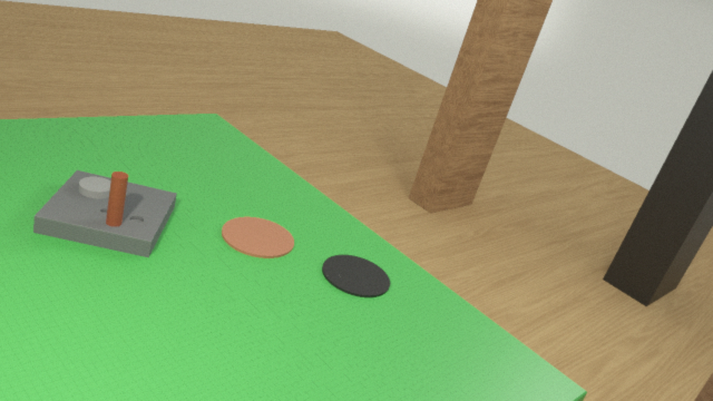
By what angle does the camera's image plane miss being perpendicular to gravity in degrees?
65 deg

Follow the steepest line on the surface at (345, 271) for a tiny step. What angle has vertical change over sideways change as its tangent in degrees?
0 deg

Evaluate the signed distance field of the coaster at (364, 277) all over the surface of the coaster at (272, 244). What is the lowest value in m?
0.049 m

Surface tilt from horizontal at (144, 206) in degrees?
0 deg

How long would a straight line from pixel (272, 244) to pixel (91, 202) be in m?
0.241 m

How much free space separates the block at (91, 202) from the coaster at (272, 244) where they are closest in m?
0.074 m

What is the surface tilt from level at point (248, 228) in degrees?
0 deg

